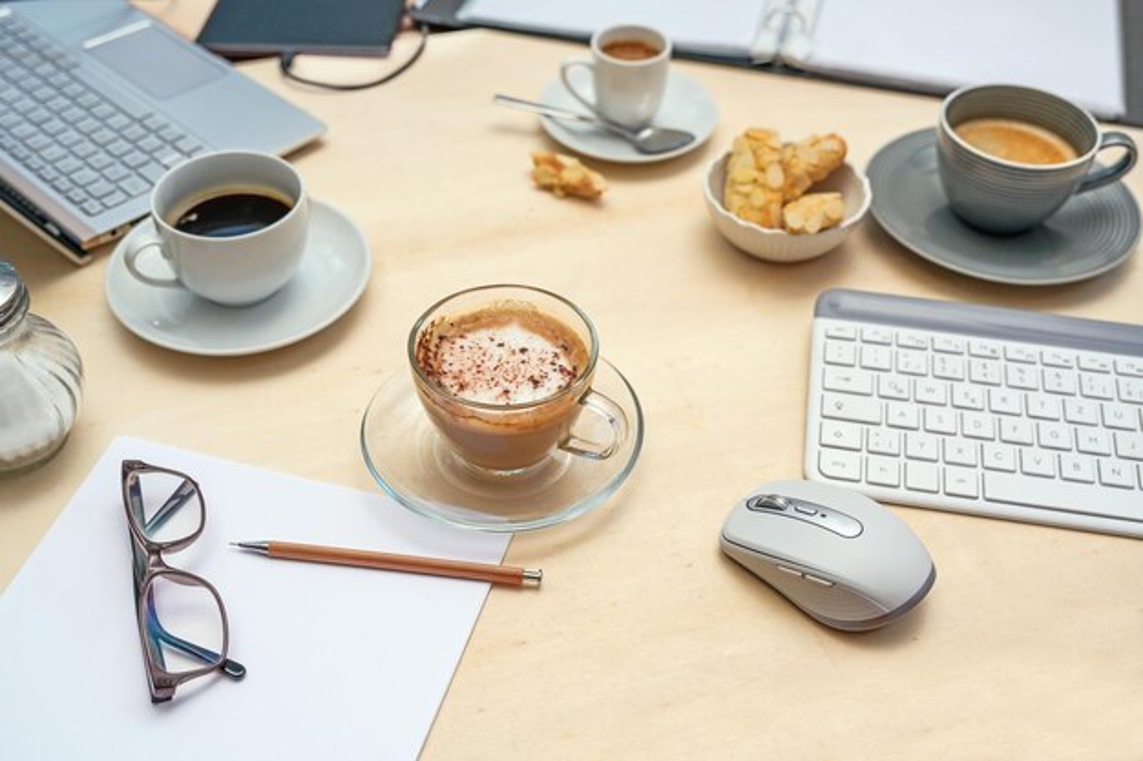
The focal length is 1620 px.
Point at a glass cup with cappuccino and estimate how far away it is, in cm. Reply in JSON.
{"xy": [512, 378], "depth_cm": 76.9}
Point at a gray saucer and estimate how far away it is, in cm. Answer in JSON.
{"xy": [986, 254], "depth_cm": 91.5}
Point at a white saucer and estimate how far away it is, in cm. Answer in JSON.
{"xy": [260, 320], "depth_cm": 86.9}
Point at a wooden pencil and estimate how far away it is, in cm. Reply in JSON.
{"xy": [395, 561], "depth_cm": 74.4}
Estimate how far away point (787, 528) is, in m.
0.733
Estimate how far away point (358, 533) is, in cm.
76.1
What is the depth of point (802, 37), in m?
1.096
